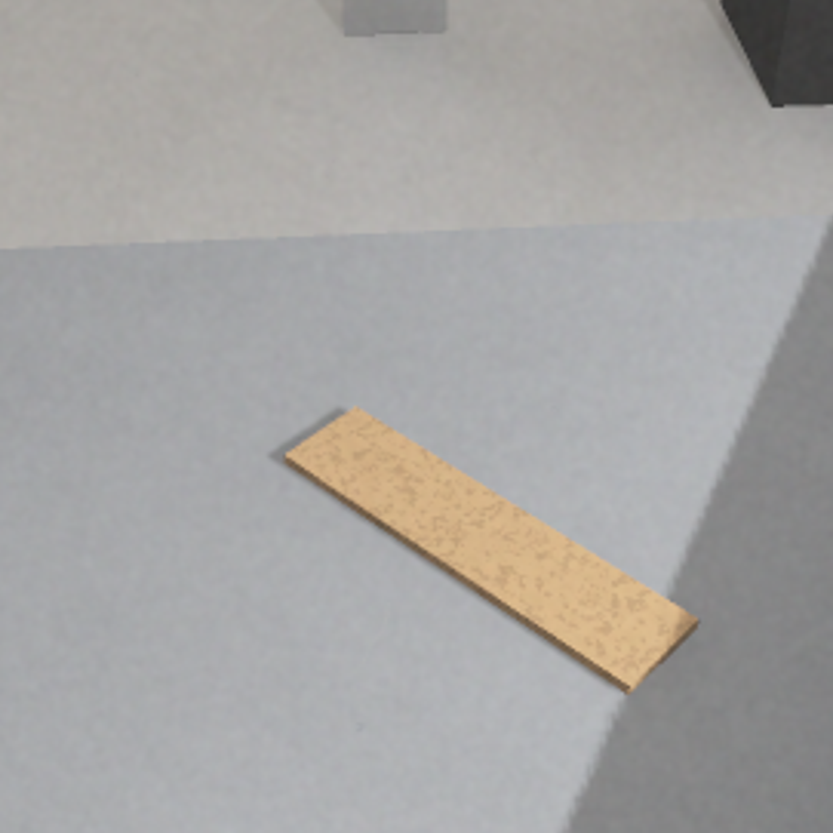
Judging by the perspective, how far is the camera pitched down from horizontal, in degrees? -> 41
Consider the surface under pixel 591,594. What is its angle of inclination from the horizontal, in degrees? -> 0
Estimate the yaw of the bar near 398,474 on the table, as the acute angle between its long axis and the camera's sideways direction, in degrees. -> 43
